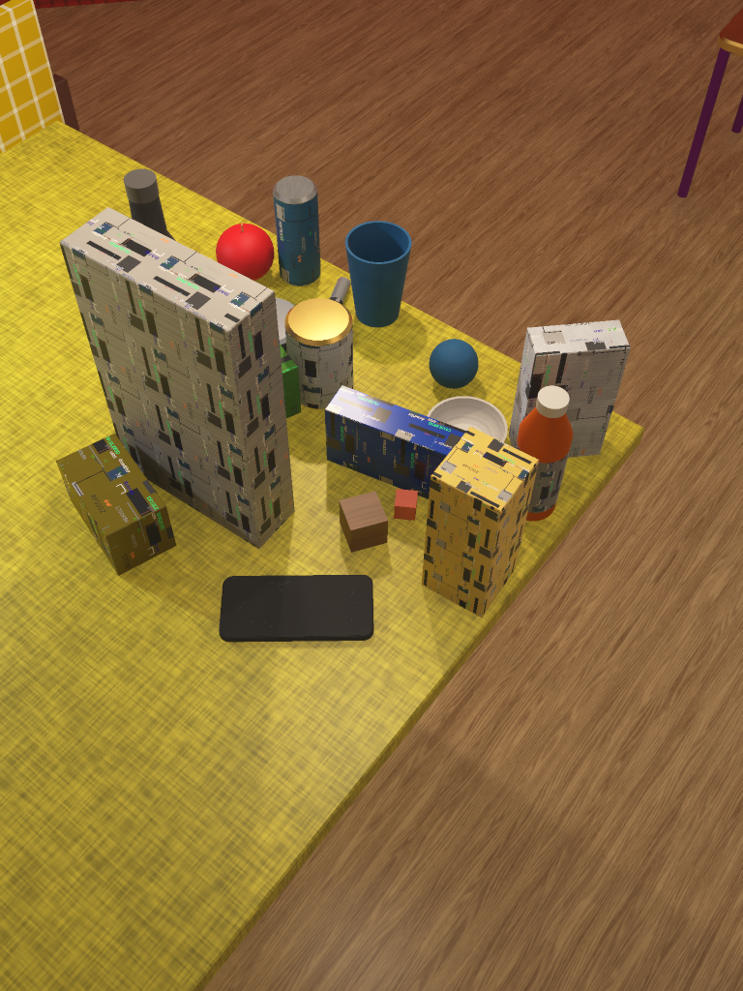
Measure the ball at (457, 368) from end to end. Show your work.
Real size: about 5.5 cm
Endpoints: (440, 343), (467, 383)
Apparent size = sqrt((467 - 440)^2 + (383 - 343)^2) = 48 px
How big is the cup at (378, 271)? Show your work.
Real size: about 12.6 cm
Endpoints: (378, 221), (378, 327)
Apparent size = 327 - 221 = 106 px
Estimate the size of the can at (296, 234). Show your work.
Real size: about 13.8 cm
Endpoints: (294, 175), (299, 285)
Apparent size = sqrt((299 - 294)^2 + (285 - 175)^2) = 110 px
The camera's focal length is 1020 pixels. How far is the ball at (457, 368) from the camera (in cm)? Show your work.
Depth = focal length * real size / apparent size = 1020 * 5.5 / 48 = 116.9 cm
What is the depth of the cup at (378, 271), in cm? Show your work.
Depth = focal length * real size / apparent size = 1020 * 12.6 / 106 = 121.2 cm
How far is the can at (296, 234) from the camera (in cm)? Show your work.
Depth = focal length * real size / apparent size = 1020 * 13.8 / 110 = 128.0 cm
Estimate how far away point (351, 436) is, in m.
1.08
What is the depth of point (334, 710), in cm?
95.2
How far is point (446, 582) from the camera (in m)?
1.00
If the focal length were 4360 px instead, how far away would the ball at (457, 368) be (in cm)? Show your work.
Depth = focal length * real size / apparent size = 4360 * 5.5 / 48 = 499.6 cm
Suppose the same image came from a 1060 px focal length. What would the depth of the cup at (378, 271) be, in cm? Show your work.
Depth = focal length * real size / apparent size = 1060 * 12.6 / 106 = 126.0 cm
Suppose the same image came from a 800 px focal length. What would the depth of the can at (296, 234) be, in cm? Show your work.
Depth = focal length * real size / apparent size = 800 * 13.8 / 110 = 100.4 cm
